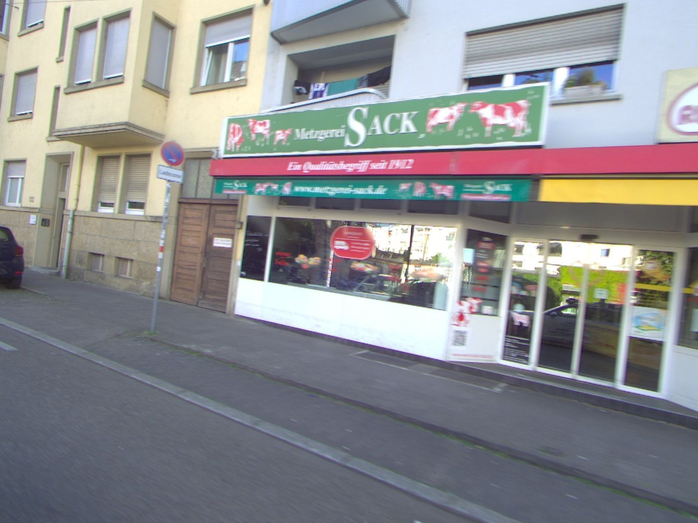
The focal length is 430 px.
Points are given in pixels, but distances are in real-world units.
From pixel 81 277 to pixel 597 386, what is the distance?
13.7 m

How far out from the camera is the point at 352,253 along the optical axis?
820cm

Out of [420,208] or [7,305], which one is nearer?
[420,208]

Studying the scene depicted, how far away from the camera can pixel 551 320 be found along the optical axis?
13.6m

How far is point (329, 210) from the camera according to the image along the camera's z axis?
8.52 meters

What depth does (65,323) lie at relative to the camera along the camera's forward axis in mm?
7561

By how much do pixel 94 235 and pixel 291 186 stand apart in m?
8.43

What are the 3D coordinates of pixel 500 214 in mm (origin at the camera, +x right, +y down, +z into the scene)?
(2692, -806, 7596)

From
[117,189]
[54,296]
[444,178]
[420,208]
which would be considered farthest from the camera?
[117,189]

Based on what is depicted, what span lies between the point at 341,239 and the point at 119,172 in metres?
7.95

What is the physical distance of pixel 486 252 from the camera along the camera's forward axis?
7.25 meters

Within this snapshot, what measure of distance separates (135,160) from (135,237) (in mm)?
2286

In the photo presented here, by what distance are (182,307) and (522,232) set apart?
25.7 ft

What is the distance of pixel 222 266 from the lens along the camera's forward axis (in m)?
10.3

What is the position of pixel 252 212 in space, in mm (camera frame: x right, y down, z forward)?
(-2130, -1050, 9630)

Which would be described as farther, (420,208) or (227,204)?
(227,204)

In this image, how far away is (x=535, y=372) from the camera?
7.00m

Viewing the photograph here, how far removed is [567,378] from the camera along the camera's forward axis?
6848mm

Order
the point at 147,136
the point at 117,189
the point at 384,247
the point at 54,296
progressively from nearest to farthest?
the point at 54,296
the point at 147,136
the point at 117,189
the point at 384,247

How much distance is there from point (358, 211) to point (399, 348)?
8.49 feet

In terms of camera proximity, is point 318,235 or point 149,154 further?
point 149,154

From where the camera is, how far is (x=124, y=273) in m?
12.3

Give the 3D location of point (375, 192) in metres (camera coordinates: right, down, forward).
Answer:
(0.42, -1.04, 6.74)
